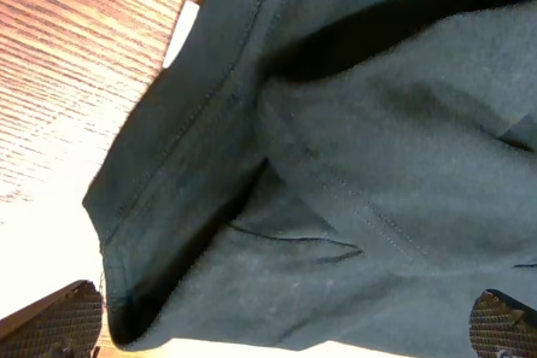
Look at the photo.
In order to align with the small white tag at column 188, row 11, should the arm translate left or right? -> left
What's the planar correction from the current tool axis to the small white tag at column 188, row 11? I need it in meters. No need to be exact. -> left: 0.03 meters and up: 0.06 meters
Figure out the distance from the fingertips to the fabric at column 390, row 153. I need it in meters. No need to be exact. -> 0.08 meters
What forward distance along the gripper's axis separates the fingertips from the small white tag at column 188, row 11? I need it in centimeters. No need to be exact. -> 8 centimeters
